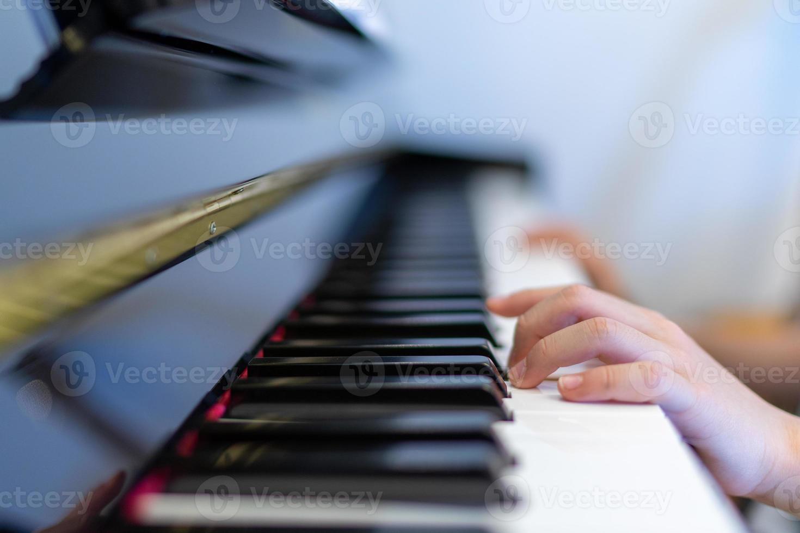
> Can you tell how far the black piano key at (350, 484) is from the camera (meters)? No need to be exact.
0.20
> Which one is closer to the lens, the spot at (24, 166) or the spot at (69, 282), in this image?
spot at (69, 282)
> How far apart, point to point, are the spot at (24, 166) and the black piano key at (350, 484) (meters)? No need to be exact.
0.17
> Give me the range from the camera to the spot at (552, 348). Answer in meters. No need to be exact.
0.26
